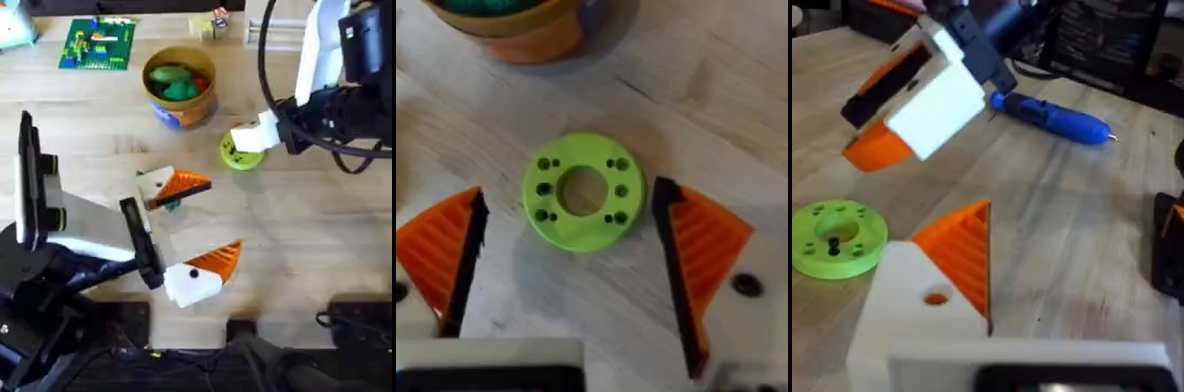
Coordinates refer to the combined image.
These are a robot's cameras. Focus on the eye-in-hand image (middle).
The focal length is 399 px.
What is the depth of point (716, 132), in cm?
32.0
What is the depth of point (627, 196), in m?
0.300
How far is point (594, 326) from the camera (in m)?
0.310
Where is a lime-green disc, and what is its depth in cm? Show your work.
Location: (582, 191)
Opposite edges: (543, 238), (620, 146)
Apparent size = √((620 − 543)² + (238 − 146)²) = 120 px
Physical size ≈ 9.2 cm
Depth = focal length × physical size / apparent size = 399 × 9.2 / 120 = 30.6 cm
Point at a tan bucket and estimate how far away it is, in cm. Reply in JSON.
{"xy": [531, 44], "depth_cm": 28.6}
